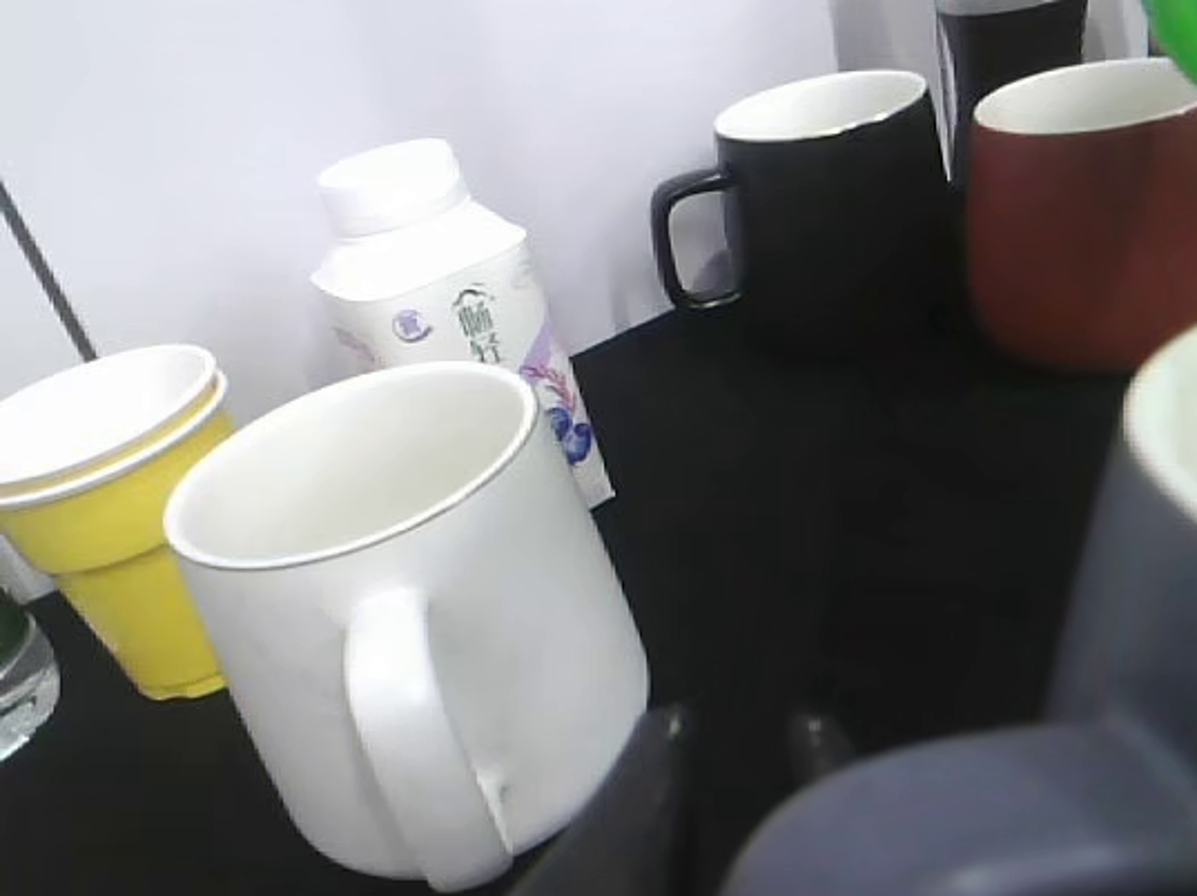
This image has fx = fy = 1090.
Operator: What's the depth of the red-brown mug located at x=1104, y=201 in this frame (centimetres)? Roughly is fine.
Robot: 33 cm
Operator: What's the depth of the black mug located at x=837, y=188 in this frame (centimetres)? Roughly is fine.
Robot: 39 cm
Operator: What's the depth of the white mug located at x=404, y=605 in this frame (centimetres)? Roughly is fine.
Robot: 20 cm
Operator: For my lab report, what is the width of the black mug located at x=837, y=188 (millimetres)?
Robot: 110 mm
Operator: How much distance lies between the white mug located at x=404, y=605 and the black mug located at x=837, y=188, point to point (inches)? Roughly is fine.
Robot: 10 in
